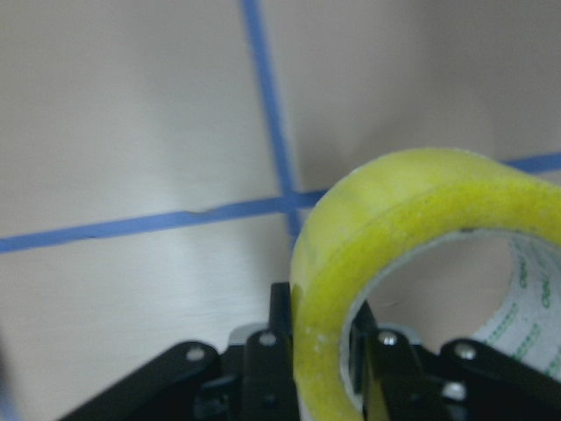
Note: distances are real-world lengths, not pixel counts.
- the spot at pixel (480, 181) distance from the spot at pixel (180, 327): 0.21 m
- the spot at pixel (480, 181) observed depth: 0.11 m
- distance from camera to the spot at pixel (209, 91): 0.22 m
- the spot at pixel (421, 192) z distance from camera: 0.11 m
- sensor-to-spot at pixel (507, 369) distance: 0.10 m
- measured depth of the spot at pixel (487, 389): 0.09 m
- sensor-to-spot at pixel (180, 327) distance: 0.26 m
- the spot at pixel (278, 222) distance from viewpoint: 0.23 m
